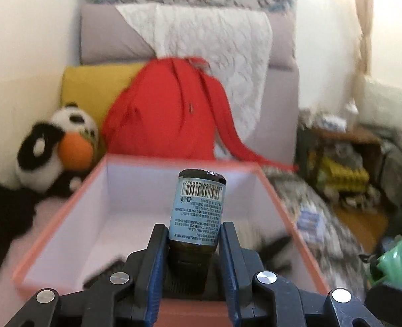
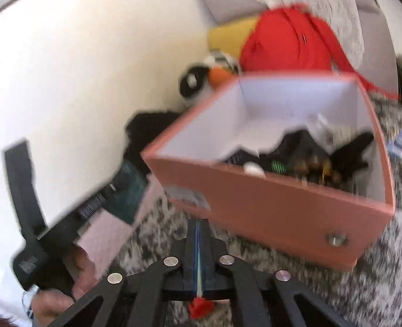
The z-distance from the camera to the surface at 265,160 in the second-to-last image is 87.0 centimetres.
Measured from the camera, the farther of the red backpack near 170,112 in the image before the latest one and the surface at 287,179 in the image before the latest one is the surface at 287,179 in the image before the latest one.
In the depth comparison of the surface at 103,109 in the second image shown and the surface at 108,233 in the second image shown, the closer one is the surface at 108,233 in the second image shown.
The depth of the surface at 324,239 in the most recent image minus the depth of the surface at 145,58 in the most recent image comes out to -41.2 centimetres.
